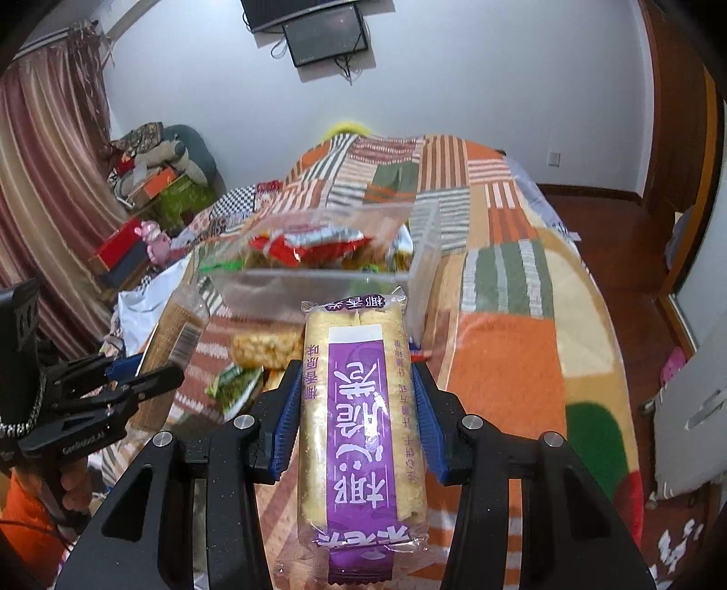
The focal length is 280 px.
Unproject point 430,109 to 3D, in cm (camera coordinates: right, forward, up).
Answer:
(40.6, 122.0, 103.9)

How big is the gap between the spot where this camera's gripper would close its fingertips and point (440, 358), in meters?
0.129

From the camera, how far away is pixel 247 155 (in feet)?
4.983

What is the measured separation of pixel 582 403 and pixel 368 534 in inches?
7.87

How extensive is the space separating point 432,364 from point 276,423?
0.182 meters

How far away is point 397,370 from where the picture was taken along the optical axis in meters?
0.100

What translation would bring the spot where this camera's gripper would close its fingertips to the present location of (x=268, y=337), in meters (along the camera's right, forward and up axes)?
(-0.078, 0.107, 0.005)

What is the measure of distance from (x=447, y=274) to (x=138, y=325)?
32.49 inches

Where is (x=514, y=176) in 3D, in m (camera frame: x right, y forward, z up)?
(0.371, 0.536, 0.294)

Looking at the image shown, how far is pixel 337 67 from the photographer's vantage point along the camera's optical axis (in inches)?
43.17

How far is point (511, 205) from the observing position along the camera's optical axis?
445mm

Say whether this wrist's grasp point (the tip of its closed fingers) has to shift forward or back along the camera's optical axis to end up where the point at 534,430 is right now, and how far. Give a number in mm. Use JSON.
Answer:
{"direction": "forward", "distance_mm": 27}

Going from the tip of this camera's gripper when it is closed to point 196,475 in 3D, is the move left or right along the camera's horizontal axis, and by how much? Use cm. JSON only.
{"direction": "left", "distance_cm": 4.7}

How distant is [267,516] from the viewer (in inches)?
5.70

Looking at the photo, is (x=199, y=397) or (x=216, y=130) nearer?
(x=199, y=397)

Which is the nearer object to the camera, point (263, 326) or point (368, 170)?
point (263, 326)

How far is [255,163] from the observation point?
61.32 inches

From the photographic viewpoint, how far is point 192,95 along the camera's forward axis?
3.889 feet

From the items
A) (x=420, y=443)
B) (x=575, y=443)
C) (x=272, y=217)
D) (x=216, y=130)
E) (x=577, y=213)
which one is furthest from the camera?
(x=216, y=130)

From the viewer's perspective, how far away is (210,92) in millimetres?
1186

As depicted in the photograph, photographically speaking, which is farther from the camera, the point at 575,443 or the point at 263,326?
the point at 263,326

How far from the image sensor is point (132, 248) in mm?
922

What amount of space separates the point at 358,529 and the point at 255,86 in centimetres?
180.9

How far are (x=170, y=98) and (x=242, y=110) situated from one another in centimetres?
60.5

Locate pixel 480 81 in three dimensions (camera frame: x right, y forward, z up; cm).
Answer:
(66.1, 103.5, 116.7)

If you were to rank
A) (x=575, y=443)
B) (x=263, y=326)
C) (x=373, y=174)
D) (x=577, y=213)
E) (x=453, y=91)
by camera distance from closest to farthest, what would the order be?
(x=575, y=443) → (x=263, y=326) → (x=373, y=174) → (x=453, y=91) → (x=577, y=213)

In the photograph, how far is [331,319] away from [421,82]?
5.126 feet
